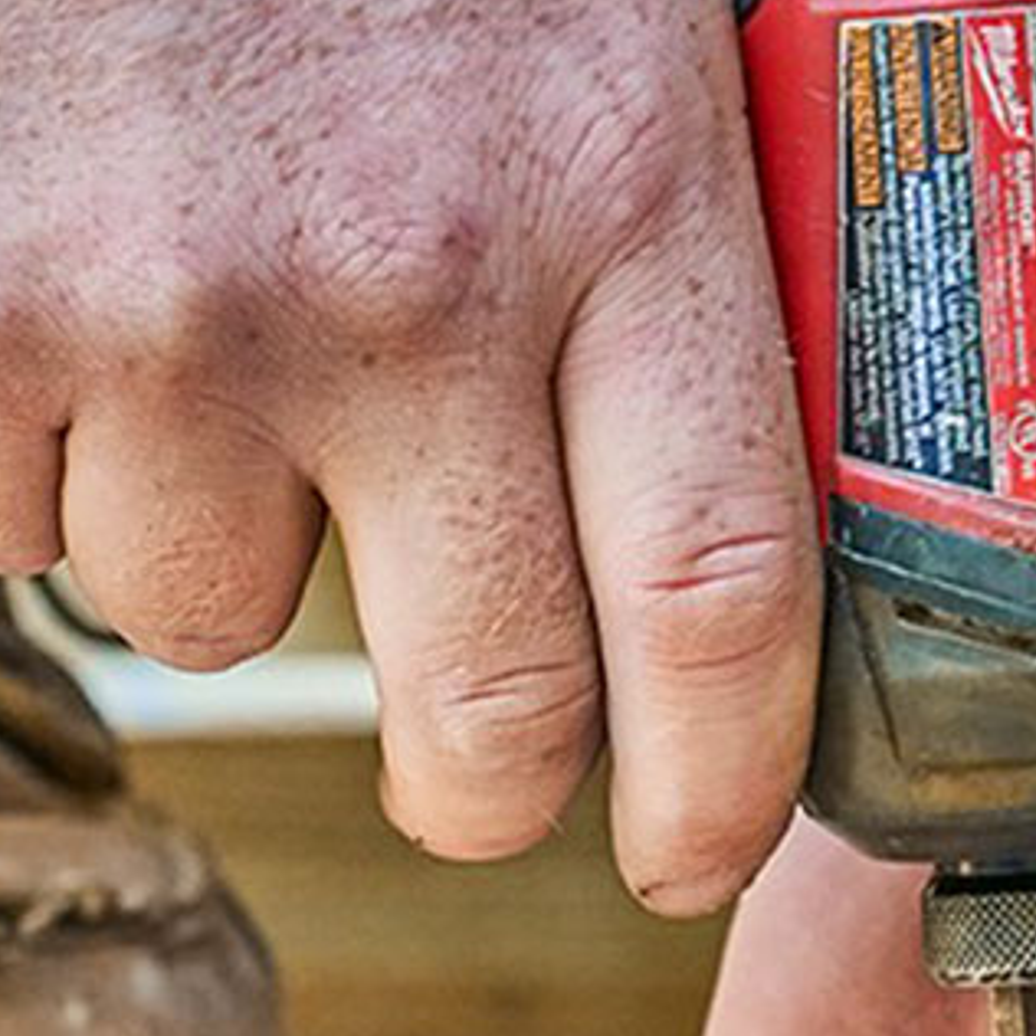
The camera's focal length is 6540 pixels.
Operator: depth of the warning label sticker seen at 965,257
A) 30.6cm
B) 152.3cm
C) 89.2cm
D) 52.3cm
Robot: C) 89.2cm
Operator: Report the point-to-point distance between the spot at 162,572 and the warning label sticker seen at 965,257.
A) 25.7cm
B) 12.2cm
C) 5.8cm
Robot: B) 12.2cm
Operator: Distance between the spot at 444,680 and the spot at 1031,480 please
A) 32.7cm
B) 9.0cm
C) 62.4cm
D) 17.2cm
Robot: B) 9.0cm
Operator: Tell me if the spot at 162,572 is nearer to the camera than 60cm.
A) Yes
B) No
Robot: B) No
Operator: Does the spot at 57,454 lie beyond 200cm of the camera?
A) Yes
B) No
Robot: B) No
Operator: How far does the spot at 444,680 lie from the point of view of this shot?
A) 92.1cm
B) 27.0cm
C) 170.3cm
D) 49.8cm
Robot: A) 92.1cm
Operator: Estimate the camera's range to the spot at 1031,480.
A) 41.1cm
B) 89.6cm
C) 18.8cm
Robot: B) 89.6cm
